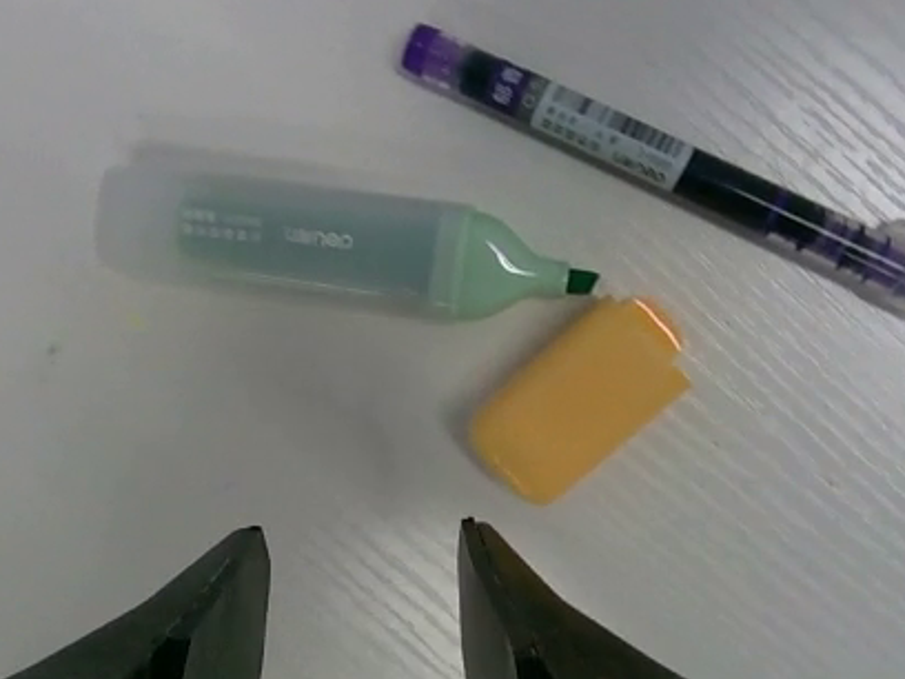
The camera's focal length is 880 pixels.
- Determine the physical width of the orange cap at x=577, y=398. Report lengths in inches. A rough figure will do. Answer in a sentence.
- The span of the orange cap at x=577, y=398 from edge to edge is 1 in.
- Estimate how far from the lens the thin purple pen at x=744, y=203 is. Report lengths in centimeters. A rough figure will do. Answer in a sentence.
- From the viewpoint of this photo, the thin purple pen at x=744, y=203 is 16 cm away.
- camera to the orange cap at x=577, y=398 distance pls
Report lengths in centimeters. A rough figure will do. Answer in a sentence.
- Seen from the camera, the orange cap at x=577, y=398 lies at a depth of 17 cm.
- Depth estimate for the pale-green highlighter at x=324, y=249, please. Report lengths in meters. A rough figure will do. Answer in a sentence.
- In camera coordinates, the pale-green highlighter at x=324, y=249 has a depth of 0.17 m.
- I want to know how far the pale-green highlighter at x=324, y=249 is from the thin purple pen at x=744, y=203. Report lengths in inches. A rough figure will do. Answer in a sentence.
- The segment joining the pale-green highlighter at x=324, y=249 and the thin purple pen at x=744, y=203 has a length of 3 in.
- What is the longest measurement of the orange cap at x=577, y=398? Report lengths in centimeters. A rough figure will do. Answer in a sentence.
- Taking its longest dimension, the orange cap at x=577, y=398 measures about 5 cm.
